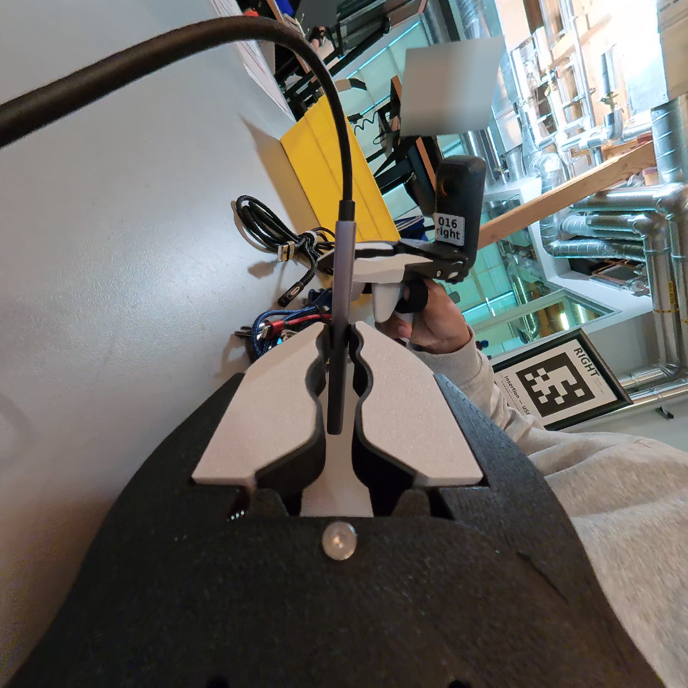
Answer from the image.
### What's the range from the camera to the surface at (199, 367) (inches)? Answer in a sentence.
The estimated depth of the surface at (199, 367) from the camera is 5.1 in.

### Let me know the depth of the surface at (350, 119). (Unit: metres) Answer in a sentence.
The surface at (350, 119) is at a depth of 3.218 m.

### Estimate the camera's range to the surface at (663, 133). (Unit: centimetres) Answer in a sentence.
The distance between the lens and the surface at (663, 133) is 198.1 cm.

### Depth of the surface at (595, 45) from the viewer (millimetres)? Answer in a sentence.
The depth of the surface at (595, 45) is 2811 mm.

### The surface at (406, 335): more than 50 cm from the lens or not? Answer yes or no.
no

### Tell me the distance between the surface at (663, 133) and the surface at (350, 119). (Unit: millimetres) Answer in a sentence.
Taking depth into account, the surface at (663, 133) and the surface at (350, 119) are 2672 mm apart.

